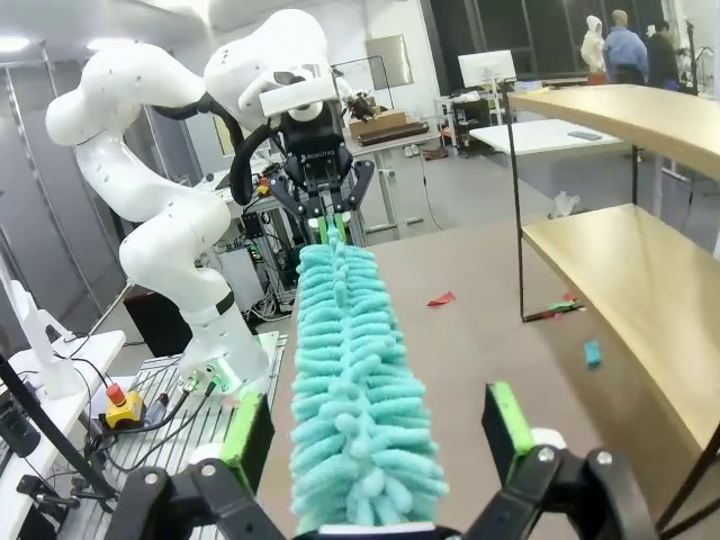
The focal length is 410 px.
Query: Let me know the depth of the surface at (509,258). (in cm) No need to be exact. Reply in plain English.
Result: Its depth is about 77 cm.
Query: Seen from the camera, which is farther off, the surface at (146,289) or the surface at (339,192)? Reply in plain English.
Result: The surface at (146,289) is further.
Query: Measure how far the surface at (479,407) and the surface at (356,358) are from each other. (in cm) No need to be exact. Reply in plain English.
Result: About 33 cm apart.
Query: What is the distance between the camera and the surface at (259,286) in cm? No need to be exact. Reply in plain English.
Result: About 243 cm.
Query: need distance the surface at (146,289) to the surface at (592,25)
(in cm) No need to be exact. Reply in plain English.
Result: Somewhere around 622 cm.
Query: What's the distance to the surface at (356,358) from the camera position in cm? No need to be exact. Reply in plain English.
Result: About 21 cm.
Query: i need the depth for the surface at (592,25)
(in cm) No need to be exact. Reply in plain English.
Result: Roughly 427 cm from the viewpoint.
